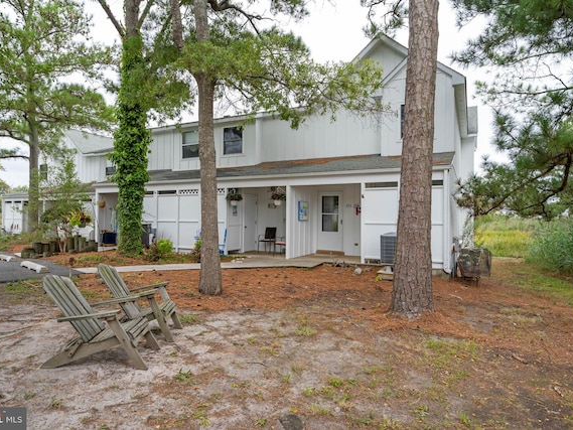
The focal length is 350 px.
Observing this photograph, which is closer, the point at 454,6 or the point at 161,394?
the point at 161,394

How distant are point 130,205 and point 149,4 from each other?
6047 millimetres

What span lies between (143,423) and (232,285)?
484 cm

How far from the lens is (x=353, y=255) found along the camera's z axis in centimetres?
1179

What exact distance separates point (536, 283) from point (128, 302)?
9.83 metres

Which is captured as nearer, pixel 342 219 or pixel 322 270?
pixel 322 270

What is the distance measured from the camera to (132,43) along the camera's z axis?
8528 mm

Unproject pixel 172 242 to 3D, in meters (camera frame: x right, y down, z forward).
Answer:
(-4.12, 0.98, 12.64)

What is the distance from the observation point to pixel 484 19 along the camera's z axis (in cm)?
712

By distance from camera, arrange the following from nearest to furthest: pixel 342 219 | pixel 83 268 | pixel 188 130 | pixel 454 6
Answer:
pixel 454 6 < pixel 83 268 < pixel 342 219 < pixel 188 130

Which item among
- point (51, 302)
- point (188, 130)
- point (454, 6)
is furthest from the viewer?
point (188, 130)

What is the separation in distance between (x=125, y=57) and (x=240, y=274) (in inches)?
285

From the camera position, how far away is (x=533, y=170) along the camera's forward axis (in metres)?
7.54

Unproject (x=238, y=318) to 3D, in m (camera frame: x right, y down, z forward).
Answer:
(-0.71, 1.51, 5.12)

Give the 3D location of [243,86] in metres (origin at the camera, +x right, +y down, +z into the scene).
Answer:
(-0.90, -2.67, 7.27)

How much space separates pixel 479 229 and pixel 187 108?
48.9 ft

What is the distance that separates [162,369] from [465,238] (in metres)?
11.1

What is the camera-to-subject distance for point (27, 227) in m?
17.2

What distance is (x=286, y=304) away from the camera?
19.7ft

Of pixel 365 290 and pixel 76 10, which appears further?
pixel 76 10

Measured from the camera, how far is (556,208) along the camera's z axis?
9.18m

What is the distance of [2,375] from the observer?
3.09m

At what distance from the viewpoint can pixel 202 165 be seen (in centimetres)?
653
